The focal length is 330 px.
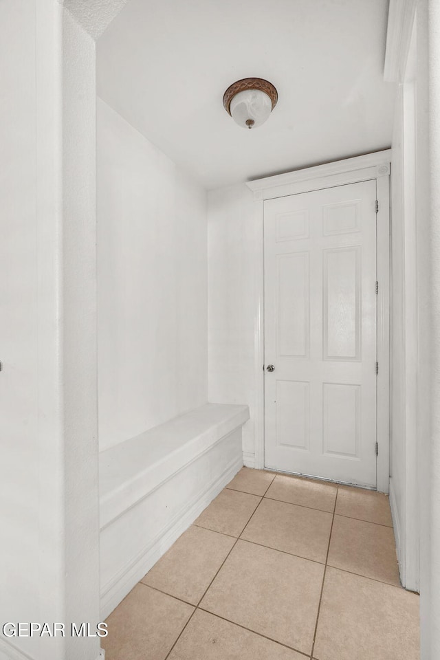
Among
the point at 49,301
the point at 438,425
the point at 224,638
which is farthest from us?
the point at 224,638

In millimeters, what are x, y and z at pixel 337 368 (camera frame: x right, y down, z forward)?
(910, 302, 2584)

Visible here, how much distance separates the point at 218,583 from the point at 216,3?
2.51 m

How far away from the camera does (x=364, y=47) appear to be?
4.98 ft

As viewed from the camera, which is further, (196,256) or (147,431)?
(196,256)

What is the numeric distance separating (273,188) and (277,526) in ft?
8.19

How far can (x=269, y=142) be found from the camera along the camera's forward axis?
2312 mm

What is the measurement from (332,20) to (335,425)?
2402 mm

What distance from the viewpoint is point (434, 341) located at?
703mm

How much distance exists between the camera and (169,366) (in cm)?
247

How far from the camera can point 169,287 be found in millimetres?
2480

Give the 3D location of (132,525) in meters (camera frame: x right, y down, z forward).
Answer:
(-0.41, 0.92, 1.57)

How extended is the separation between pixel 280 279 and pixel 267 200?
70 cm

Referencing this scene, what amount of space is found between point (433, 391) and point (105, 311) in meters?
1.62

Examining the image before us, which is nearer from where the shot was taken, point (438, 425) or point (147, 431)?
point (438, 425)

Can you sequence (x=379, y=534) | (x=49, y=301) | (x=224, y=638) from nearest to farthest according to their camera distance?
(x=49, y=301) → (x=224, y=638) → (x=379, y=534)

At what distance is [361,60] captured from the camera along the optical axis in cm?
159

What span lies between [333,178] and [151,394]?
212cm

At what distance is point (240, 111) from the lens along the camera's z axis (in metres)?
1.81

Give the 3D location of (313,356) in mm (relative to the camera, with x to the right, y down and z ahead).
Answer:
(751, 212, 2664)

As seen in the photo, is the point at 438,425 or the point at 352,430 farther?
the point at 352,430

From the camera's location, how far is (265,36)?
1.47 meters

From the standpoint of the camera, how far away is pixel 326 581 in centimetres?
159
